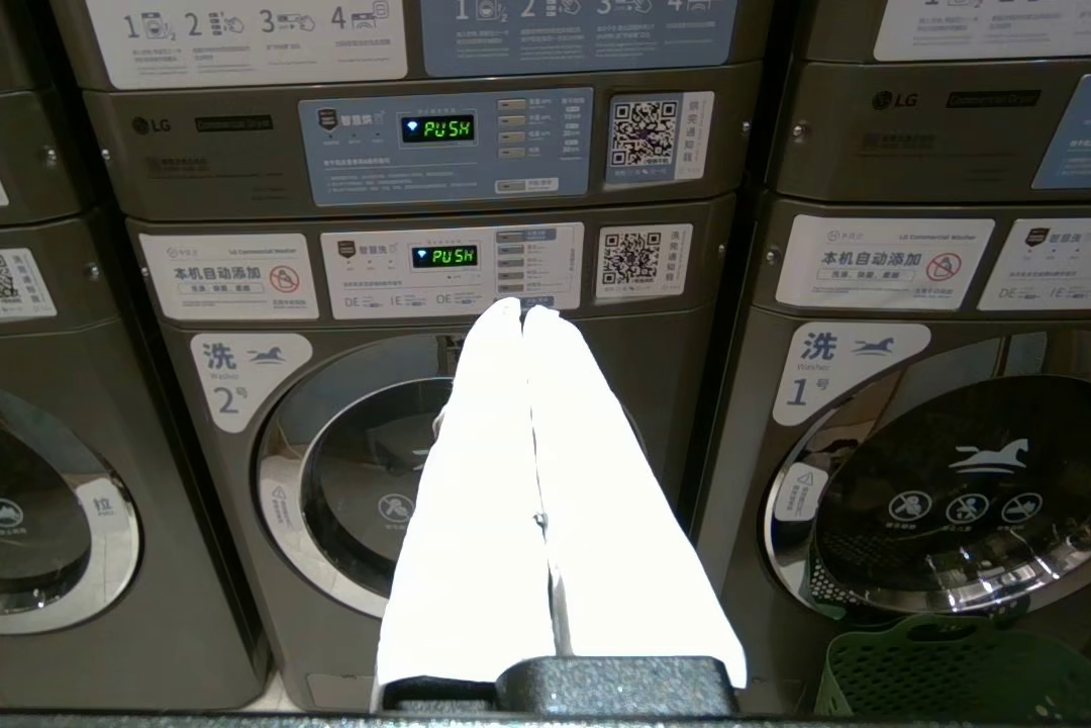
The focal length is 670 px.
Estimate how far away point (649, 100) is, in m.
0.643
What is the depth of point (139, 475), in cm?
93.8
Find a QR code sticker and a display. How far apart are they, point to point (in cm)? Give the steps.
QR code sticker: at (642, 140), depth ~ 66.5 cm
Display: at (422, 127), depth ~ 64.9 cm
Difference in the image plane ~ 21.7 cm
Depth difference = 66.5 - 64.9 = 1.6 cm
Total distance = sqrt(difference in the image plane**2 + depth difference**2) = sqrt(21.7**2 + 1.6**2) = 21.8 cm
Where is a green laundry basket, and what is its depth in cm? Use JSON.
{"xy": [948, 668], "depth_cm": 104.6}
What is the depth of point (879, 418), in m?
0.828
